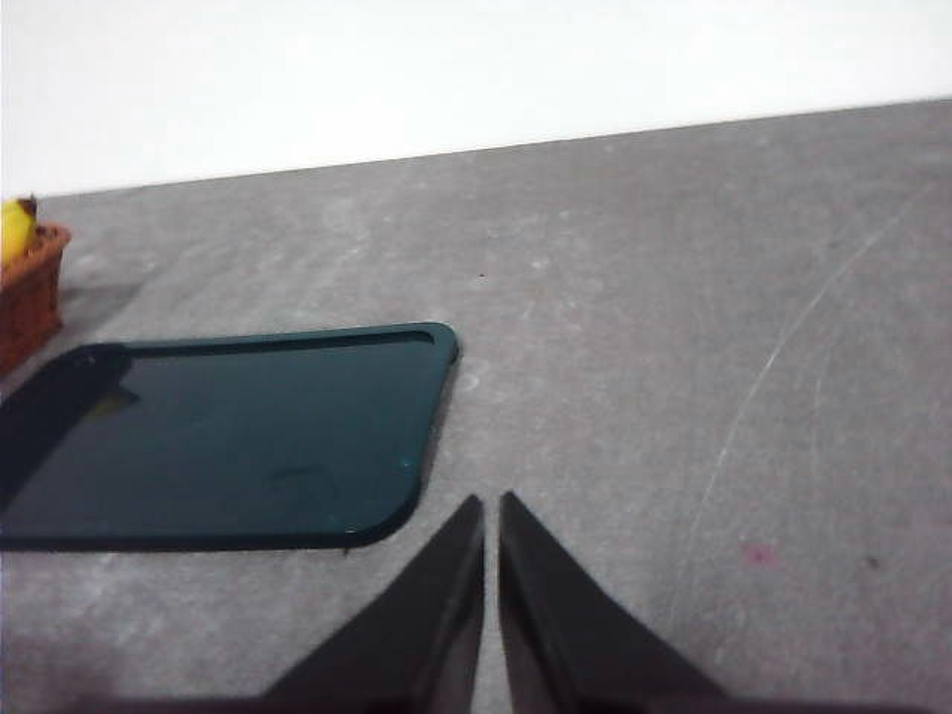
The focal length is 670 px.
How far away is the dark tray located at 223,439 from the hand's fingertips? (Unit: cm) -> 26.1 centimetres
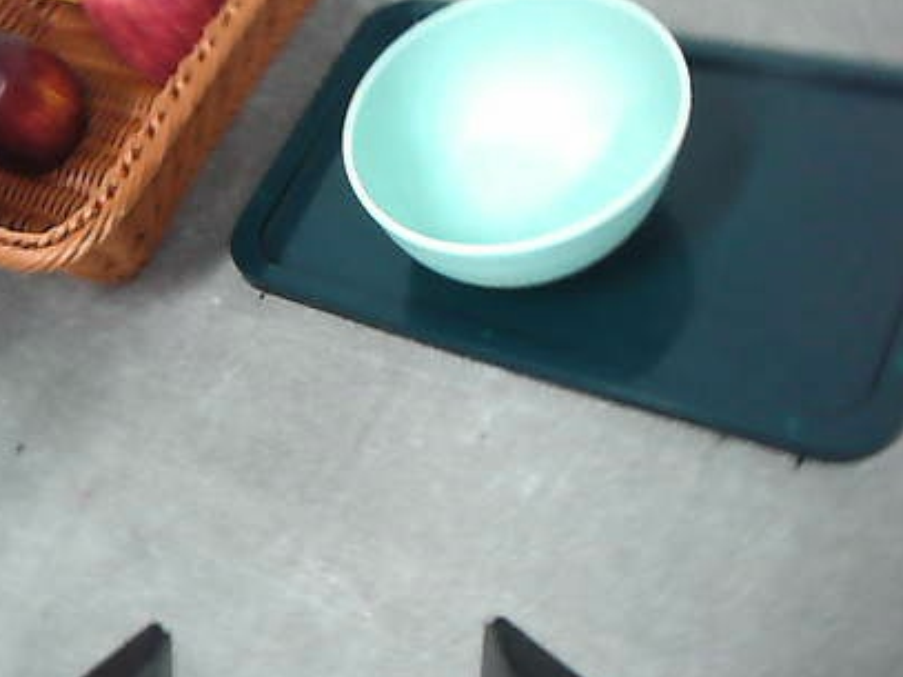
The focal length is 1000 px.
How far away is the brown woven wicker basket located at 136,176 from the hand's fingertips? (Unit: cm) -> 30.4 centimetres
